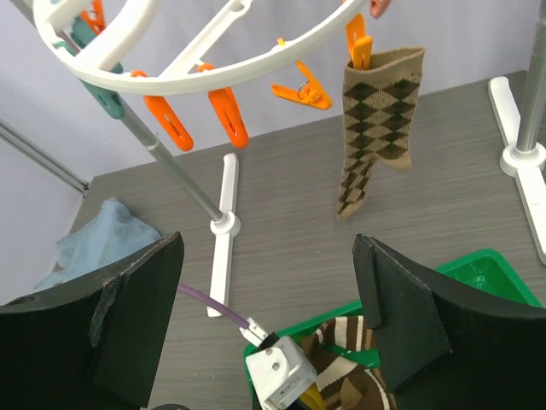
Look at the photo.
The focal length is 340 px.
From the wrist camera's view, which side of the orange clip faces toward the gripper: right or left? Left
If someone looks at this photo as it is, which side, right or left, should they search for the orange clip? Right
Which edge of the sock at (374, 120), left or right as the camera sees it, should a person grab to hold it at the end nearest the gripper? Left
